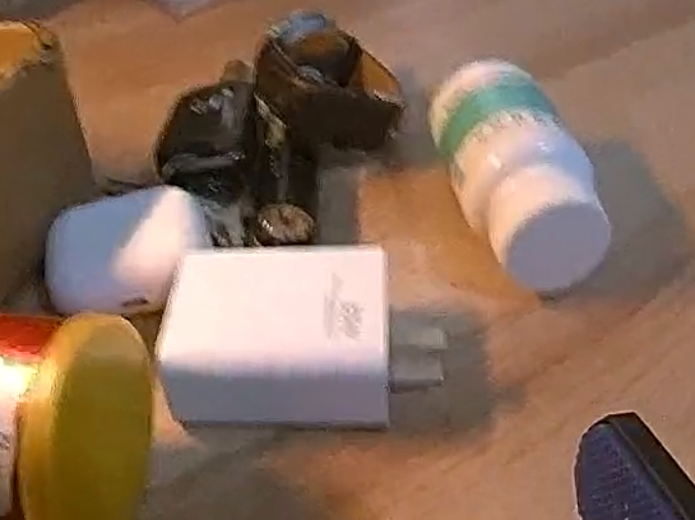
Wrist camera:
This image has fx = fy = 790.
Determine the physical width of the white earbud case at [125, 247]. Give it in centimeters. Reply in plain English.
Side to side, the width of the white earbud case at [125, 247] is about 5 cm.

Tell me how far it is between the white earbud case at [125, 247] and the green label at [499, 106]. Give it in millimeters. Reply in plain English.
In the real scene, the white earbud case at [125, 247] and the green label at [499, 106] are separated by 124 mm, point to point.

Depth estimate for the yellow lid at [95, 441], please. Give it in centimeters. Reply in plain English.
The depth of the yellow lid at [95, 441] is 15 cm.

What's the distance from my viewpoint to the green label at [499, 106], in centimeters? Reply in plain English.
The green label at [499, 106] appears at a camera distance of 24 cm.

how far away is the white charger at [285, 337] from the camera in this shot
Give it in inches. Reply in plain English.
The camera is separated from the white charger at [285, 337] by 7 in.

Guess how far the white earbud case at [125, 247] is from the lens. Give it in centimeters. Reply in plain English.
The distance from the camera to the white earbud case at [125, 247] is 24 cm.

